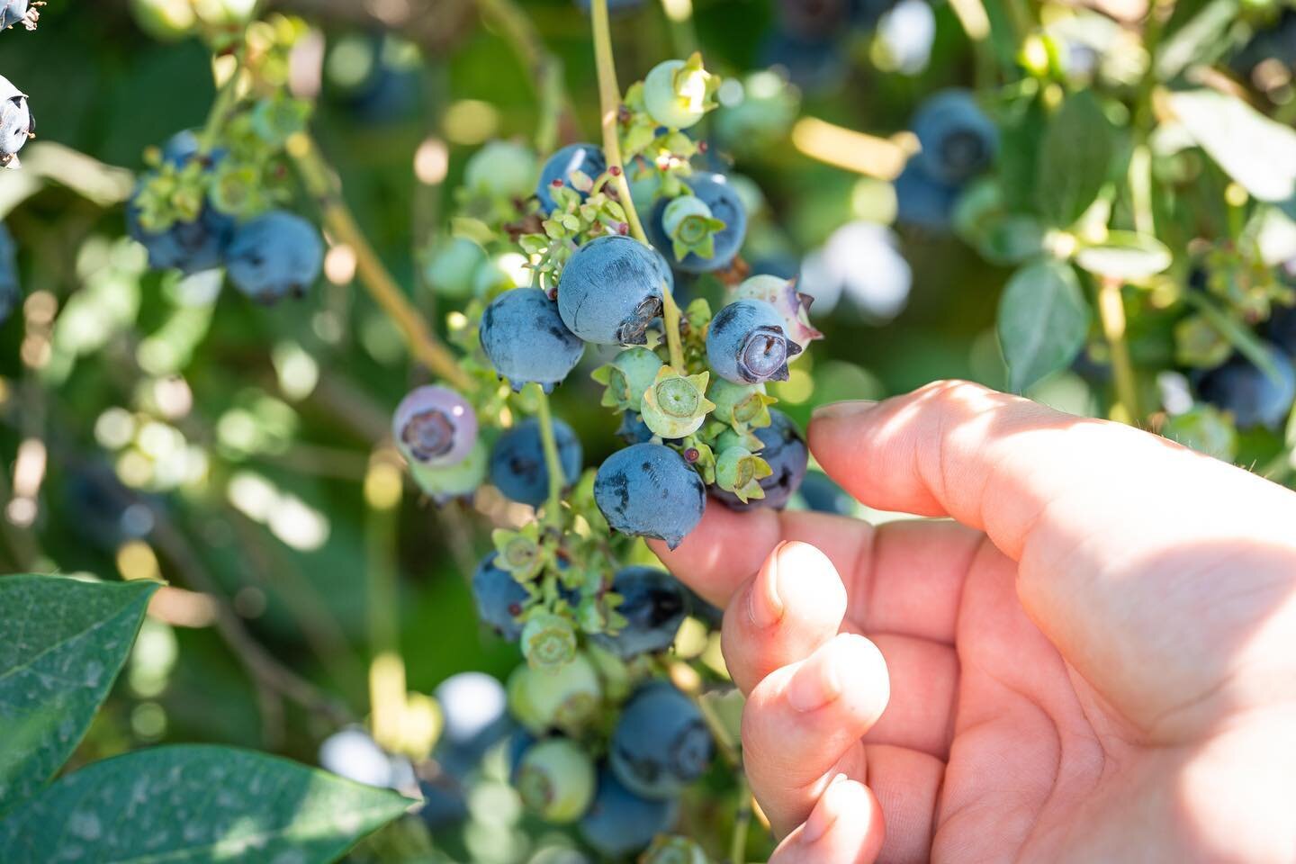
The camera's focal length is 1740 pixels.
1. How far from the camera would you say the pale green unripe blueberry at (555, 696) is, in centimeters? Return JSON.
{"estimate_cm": 25.3}
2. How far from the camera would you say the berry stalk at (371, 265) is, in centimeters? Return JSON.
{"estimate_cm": 25.3}
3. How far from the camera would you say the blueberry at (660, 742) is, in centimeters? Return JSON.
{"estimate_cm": 24.6}
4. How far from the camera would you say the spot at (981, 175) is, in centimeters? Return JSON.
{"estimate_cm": 31.4}
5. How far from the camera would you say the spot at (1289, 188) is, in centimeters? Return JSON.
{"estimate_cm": 26.0}
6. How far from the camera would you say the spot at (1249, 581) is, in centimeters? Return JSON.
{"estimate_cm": 21.1}
